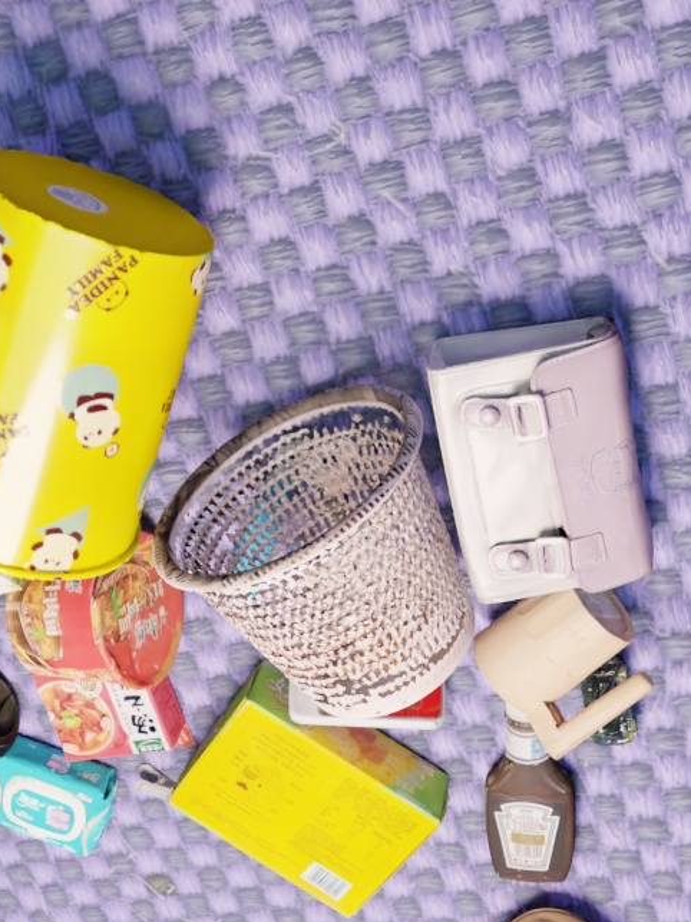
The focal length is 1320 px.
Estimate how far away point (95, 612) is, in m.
1.091
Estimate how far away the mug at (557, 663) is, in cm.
106.1
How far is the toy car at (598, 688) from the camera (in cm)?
111.2
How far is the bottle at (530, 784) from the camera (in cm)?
116.7
